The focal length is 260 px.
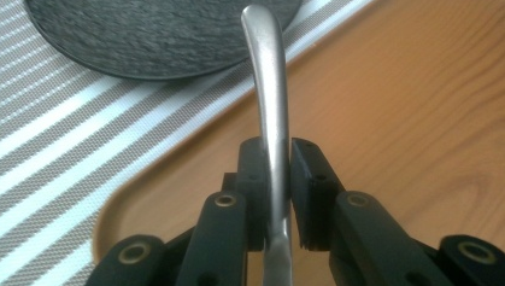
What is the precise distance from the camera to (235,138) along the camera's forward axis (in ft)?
0.569

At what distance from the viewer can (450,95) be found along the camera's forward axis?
196mm

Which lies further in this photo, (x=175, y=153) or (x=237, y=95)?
(x=237, y=95)

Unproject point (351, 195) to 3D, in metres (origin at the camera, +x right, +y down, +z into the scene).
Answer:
(0.027, 0.015, 0.072)

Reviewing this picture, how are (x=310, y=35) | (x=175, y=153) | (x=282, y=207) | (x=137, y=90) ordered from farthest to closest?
1. (x=310, y=35)
2. (x=137, y=90)
3. (x=175, y=153)
4. (x=282, y=207)

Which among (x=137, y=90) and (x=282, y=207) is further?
(x=137, y=90)

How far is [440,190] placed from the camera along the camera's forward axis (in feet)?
0.562

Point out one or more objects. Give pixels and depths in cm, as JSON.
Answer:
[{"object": "metal utensil handle", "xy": [270, 107], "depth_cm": 9.7}]

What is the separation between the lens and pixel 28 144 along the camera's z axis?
168mm

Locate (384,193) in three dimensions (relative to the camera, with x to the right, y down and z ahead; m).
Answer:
(0.085, 0.033, 0.168)

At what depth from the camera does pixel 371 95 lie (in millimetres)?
191

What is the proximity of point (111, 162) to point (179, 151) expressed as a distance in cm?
4.7

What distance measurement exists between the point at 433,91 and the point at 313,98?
0.309ft

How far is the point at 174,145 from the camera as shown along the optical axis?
6.83 inches

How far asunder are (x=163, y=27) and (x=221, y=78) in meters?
0.057

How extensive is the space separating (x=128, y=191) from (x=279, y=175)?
10.3cm

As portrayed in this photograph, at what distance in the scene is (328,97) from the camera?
0.617 ft

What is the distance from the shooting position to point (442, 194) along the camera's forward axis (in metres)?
0.170
